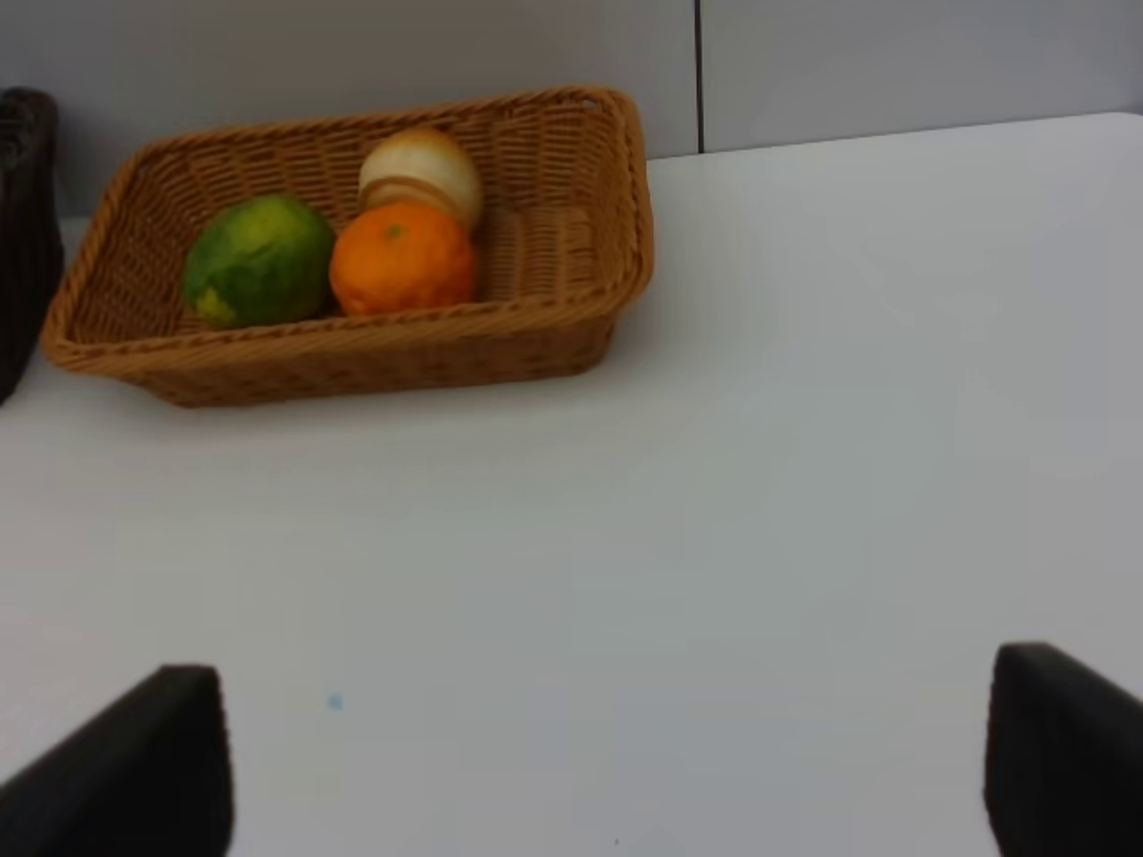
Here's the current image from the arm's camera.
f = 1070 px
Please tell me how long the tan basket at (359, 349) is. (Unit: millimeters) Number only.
297

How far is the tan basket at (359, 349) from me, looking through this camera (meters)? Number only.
0.493

